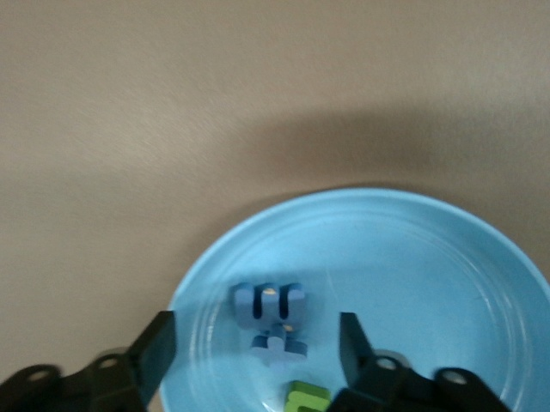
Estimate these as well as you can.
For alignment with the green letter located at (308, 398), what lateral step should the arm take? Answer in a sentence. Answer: The left/right displacement of the green letter located at (308, 398) relative to the tool tip is 2.7 centimeters to the right.
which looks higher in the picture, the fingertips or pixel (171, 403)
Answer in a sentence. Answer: In the picture, the fingertips appear higher than pixel (171, 403).
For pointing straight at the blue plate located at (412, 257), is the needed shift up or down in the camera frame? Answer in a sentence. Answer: In the gripper's camera frame, the direction toward the blue plate located at (412, 257) is up.
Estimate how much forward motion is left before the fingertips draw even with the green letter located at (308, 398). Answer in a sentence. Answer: Looking down the gripper's axis, the fingertips are behind the green letter located at (308, 398) by 1.5 centimeters.
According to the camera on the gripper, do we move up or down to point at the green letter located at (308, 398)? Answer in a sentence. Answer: Going by the hand-eye camera, the hand must shift toward the green letter located at (308, 398) down.
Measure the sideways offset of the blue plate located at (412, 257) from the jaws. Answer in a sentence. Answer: The lateral shift required before the jaws line up with the blue plate located at (412, 257) is 7.9 centimeters to the right.
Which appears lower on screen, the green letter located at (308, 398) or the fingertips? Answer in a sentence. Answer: In the photo, the green letter located at (308, 398) appears lower than the fingertips.
